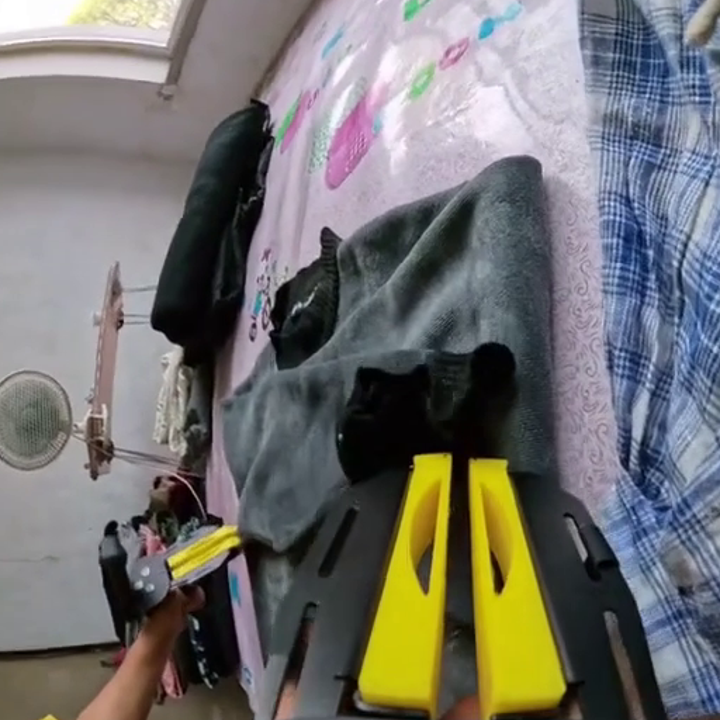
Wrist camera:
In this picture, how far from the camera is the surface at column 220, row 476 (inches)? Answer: 39.1
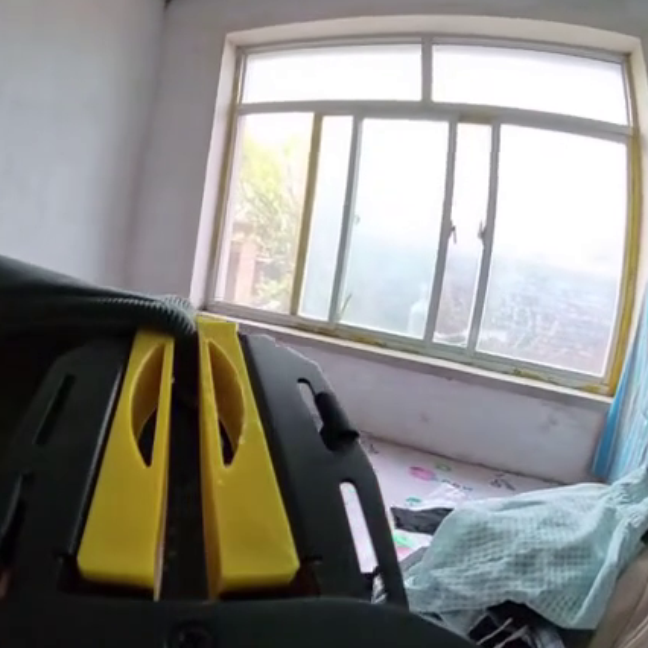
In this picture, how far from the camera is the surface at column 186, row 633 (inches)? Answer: 1.8
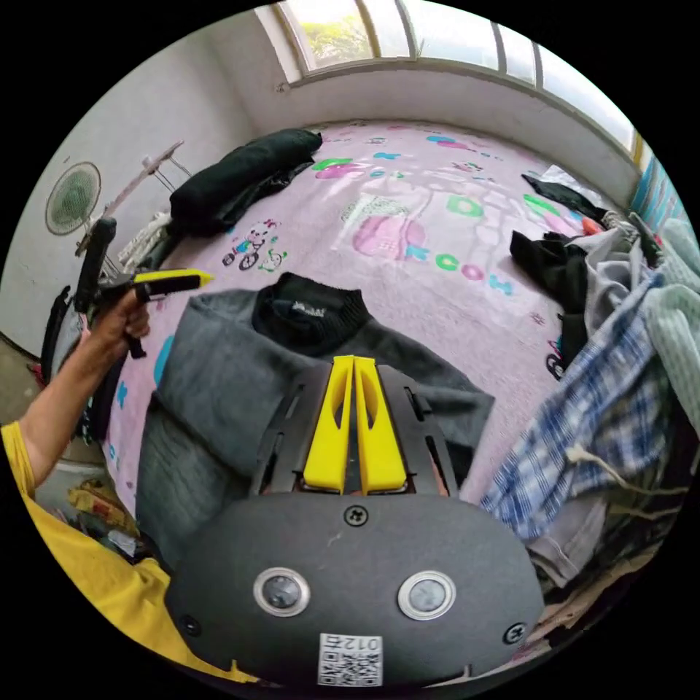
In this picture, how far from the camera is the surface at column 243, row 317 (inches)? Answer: 13.9
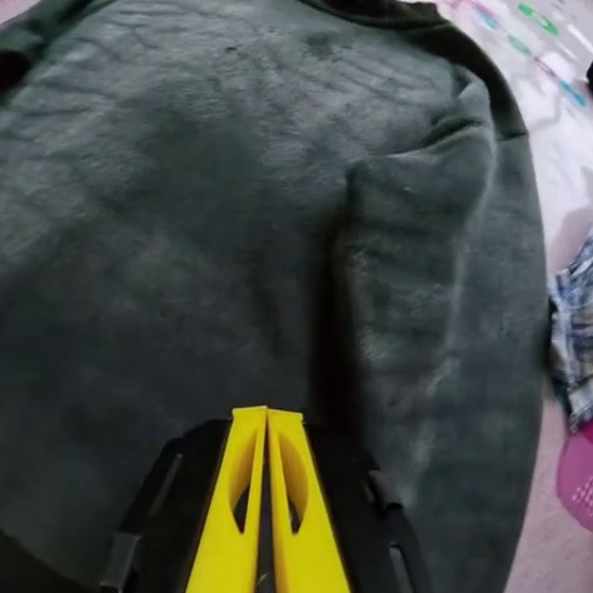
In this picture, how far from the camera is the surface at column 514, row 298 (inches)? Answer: 11.2
